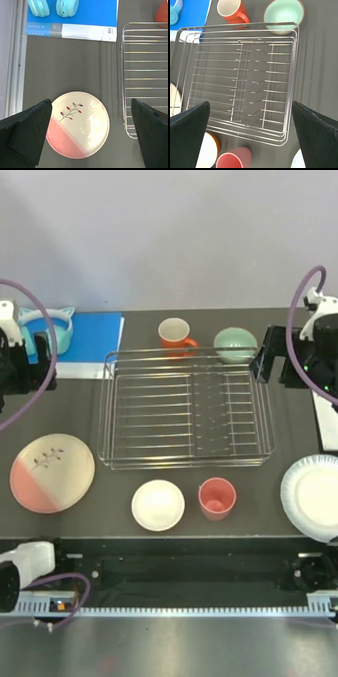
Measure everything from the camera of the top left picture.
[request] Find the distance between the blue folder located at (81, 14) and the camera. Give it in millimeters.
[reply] 480 millimetres.
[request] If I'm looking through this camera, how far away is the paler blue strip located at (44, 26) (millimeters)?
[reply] 473 millimetres.
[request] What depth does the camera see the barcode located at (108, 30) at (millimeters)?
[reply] 469 millimetres.
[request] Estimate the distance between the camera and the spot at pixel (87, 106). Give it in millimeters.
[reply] 448 millimetres.
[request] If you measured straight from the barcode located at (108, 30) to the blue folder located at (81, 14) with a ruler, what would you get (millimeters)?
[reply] 113 millimetres.
